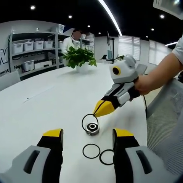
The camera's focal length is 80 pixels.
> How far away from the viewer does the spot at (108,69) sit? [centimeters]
111.1 cm.
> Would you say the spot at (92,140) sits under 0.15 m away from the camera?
No.
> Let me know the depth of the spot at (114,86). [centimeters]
25.4 cm.
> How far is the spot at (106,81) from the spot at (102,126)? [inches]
18.0 in.
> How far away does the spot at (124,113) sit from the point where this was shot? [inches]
11.6 in.
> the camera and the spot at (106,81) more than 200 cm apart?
No.
